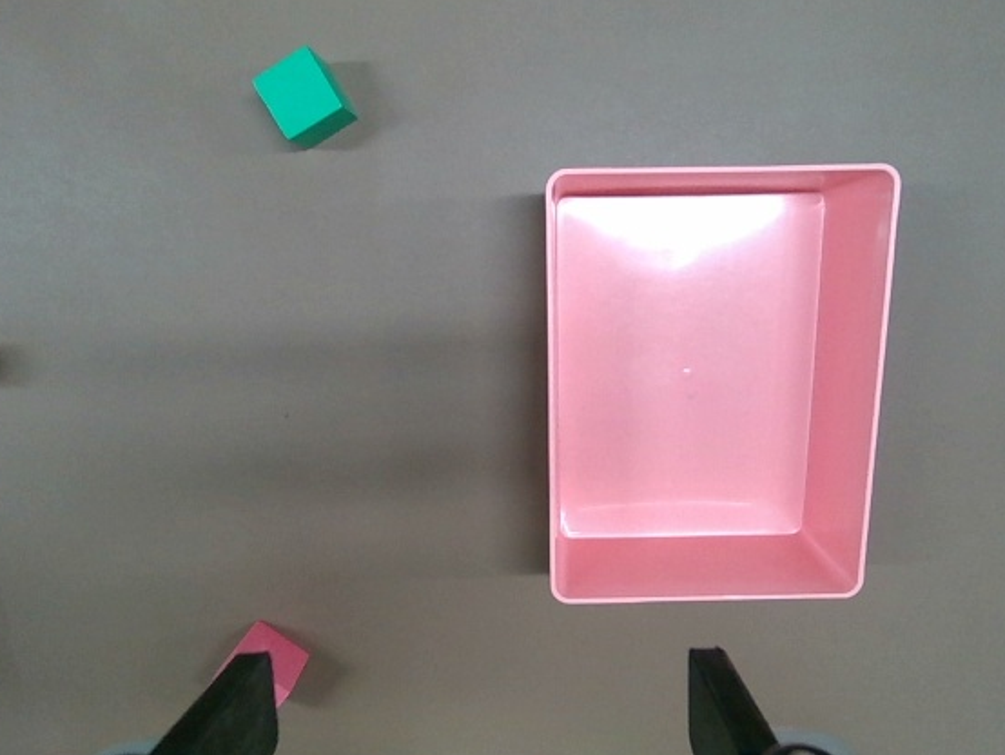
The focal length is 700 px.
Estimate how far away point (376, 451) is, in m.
0.622
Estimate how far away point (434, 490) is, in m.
0.630
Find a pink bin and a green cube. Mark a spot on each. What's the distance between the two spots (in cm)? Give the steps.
Pink bin: pixel (719, 296), depth ≈ 58.8 cm
Green cube: pixel (300, 91), depth ≈ 50.5 cm
Offset in the image plane ≈ 35.3 cm
Depth offset = 58.8 − 50.5 = 8.3 cm
Distance = √(offset in the image plane² + depth offset²) = √(35.3² + 8.3²) = 36.3 cm
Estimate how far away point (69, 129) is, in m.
0.562
